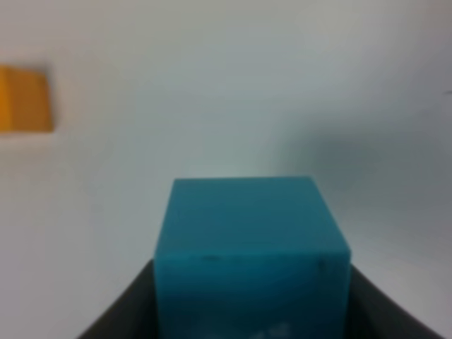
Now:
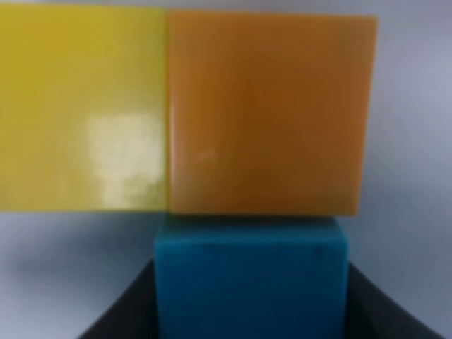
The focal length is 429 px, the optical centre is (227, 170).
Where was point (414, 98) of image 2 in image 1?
[80, 101]
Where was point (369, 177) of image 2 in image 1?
[69, 139]
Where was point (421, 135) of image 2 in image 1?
[85, 117]
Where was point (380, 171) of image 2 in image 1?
[72, 135]
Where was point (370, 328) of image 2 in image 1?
on the gripper
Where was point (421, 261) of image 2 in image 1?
[98, 176]
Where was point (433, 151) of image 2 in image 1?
[92, 123]
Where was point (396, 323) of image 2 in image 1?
on the gripper
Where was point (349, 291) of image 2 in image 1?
on the gripper
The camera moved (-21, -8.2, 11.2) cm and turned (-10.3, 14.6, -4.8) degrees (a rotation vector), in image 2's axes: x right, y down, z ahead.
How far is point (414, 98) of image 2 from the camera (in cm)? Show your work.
Same point in image 1: (80, 101)
Lens distortion: small
Without the rotation = (80, 101) rotated by (10.3, -14.6, 4.8) degrees = (-58, -17)
Shift in x = -58 − 414 = -472 px
Pixels from centre = -58 − 227 = -285 px
Depth = (focal length × move right − pixels from centre × move ahead) ÷ shift = (429 × (-21) − (-285) × 11.2) ÷ (-472) = (-9009 − (-3192)) ÷ (-472) = -5817 ÷ (-472) = 12.3 cm
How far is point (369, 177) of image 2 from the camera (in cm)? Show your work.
Same point in image 1: (69, 139)
Lens distortion: small
Without the rotation = (69, 139) rotated by (10.3, -14.6, 4.8) degrees = (-73, 28)
Shift in x = -73 − 369 = -442 px
Pixels from centre = -73 − 227 = -300 px
Depth = (focal length × move right − pixels from centre × move ahead) ÷ shift = (429 × (-21) − (-300) × 11.2) ÷ (-442) = (-9009 − (-3360)) ÷ (-442) = -5649 ÷ (-442) = 12.8 cm
